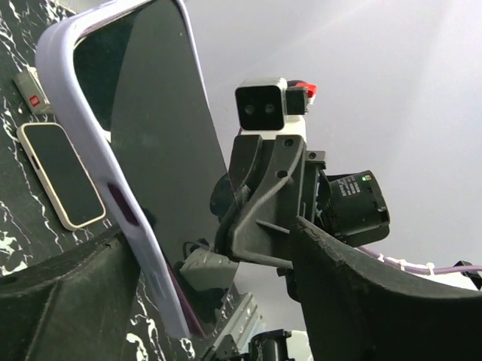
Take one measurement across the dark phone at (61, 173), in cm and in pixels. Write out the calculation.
True size: about 14.9 cm
Opposite edges: (36, 124), (87, 223)
Apparent size = sqrt((87 - 36)^2 + (223 - 124)^2) = 111 px
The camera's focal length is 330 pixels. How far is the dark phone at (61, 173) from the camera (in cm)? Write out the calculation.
Distance = focal length * true size / apparent size = 330 * 14.9 / 111 = 44.3 cm
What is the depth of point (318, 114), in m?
0.728
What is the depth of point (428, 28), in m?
0.638
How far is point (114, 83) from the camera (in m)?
0.094
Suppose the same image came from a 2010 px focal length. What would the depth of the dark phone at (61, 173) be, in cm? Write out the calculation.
Distance = focal length * true size / apparent size = 2010 * 14.9 / 111 = 269.8 cm
